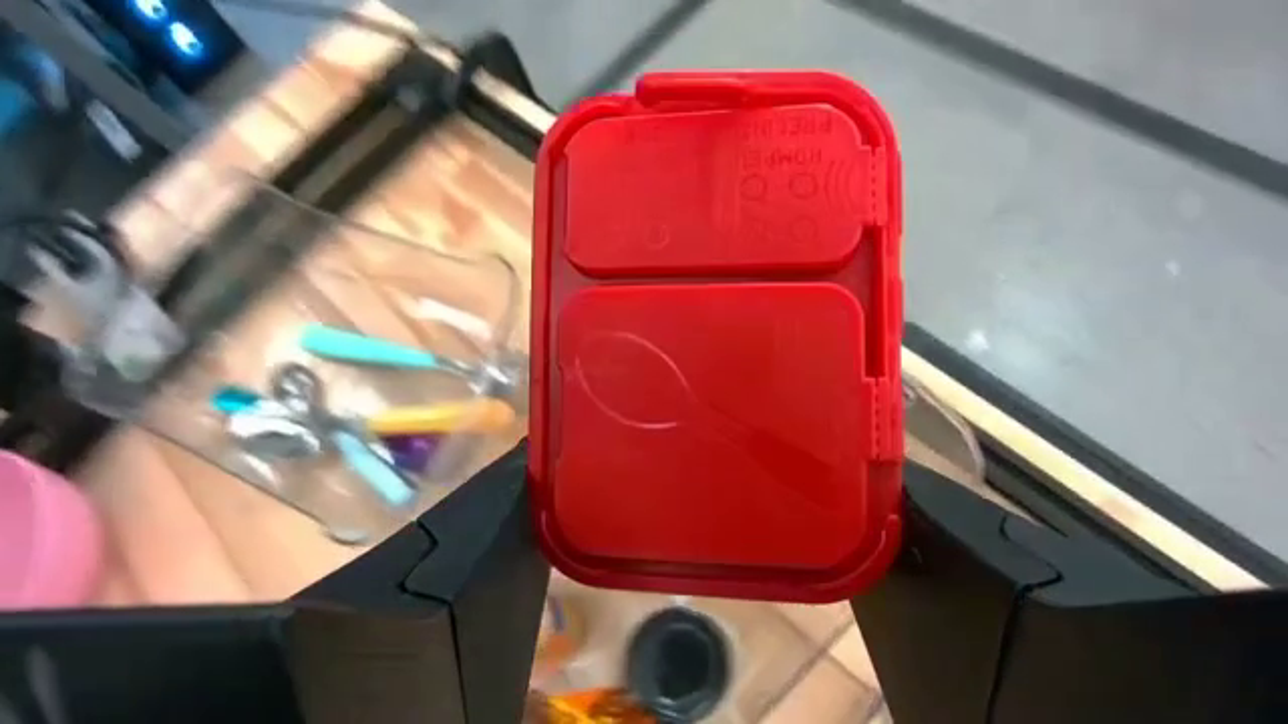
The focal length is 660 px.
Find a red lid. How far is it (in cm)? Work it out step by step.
Position in the image: (717, 453)
Edges: (715, 73), (715, 594)
Size in the image = 594 - 73 = 521 px
Real size ~ 6.5 cm
Depth = focal length * real size / size in the image = 660 * 6.5 / 521 = 8.2 cm
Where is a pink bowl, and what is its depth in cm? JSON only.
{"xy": [51, 529], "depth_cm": 39.6}
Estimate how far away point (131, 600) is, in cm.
44.5
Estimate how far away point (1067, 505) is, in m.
0.351
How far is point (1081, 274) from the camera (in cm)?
132.4
